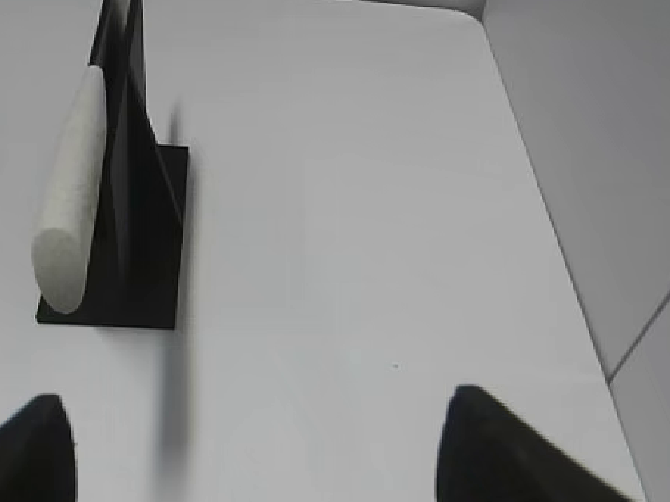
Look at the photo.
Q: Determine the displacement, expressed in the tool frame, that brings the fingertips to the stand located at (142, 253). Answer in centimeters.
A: left by 6.8 centimeters / down by 8.4 centimeters / forward by 31.4 centimeters
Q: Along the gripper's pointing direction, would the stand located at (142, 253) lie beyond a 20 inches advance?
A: no
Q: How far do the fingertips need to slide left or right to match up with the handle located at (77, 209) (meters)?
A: left by 0.065 meters
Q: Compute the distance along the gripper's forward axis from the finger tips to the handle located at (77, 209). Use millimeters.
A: approx. 158 millimeters
